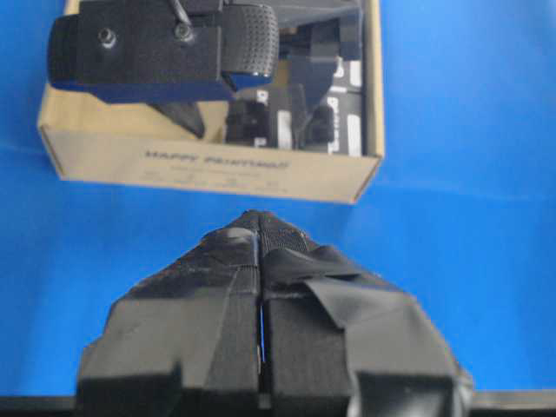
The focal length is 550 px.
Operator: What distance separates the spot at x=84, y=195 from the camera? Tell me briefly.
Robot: I'd estimate 408mm.
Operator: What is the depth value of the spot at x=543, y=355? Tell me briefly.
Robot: 406mm from the camera.
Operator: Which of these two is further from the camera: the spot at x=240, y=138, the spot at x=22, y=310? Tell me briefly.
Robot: The spot at x=240, y=138, I'd say.
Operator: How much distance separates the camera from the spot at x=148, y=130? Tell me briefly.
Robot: Roughly 438mm.
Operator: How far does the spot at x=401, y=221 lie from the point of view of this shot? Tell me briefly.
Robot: Depth: 438mm.
